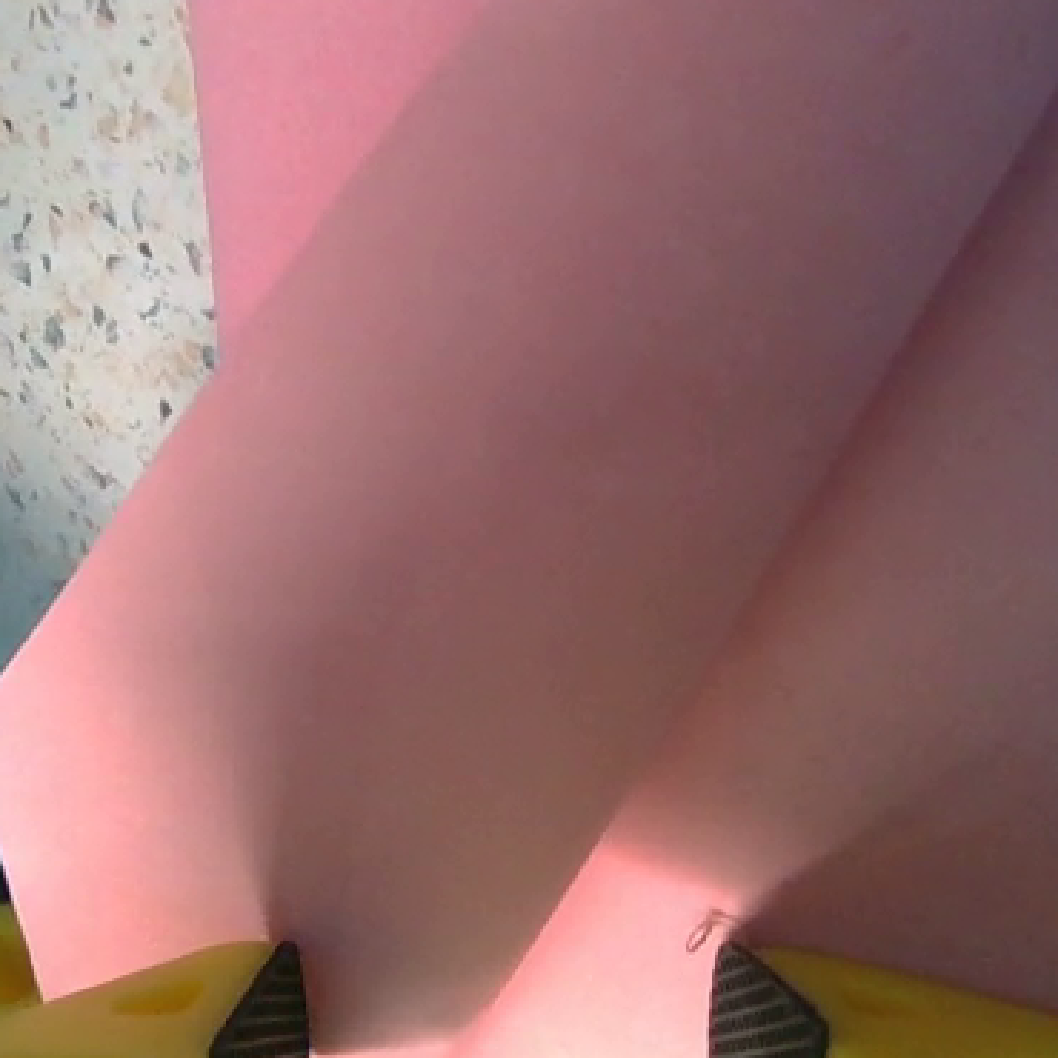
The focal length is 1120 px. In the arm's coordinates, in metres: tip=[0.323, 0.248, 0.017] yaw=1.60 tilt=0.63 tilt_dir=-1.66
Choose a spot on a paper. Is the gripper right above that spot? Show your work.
Paper: at (730, 398)
Spot straight below the gripper: (521, 996)
Gap right in the image ≈ 0.015 m
Gap up in the image ≈ 0.052 m
Image right, in the arm's axes = (cos(yaw), sin(yaw)) = (cos(1.60), sin(1.60)) = (-0.029, 1.000)
Image up, in the arm's axes = (-sin(yaw), cos(yaw)) = (-1.000, -0.029)
Move = gap right × image right + gap up × image up = 0.015 × (-0.029, 1.000) + 0.052 × (-1.000, -0.029) = (-0.052, 0.013) m
New position = tip + move = (0.323, 0.248) + (-0.052, 0.013) = (0.271, 0.261) m
Distance to move = √((-0.052)² + 0.013²) = 0.054 m
Lined up (within 0.02 m)? 0.054 ≥ 0.02, so no
